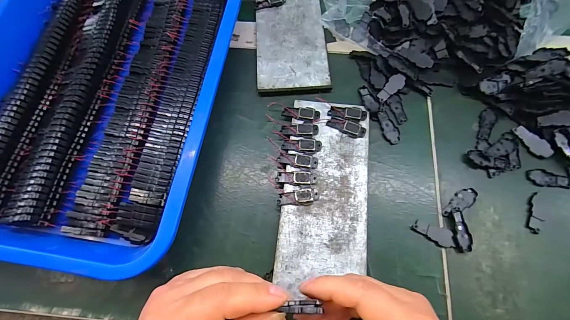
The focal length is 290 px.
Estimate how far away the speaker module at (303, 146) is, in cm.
29.1
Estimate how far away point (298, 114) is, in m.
0.305
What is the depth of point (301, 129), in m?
0.295
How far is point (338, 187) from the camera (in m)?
0.274
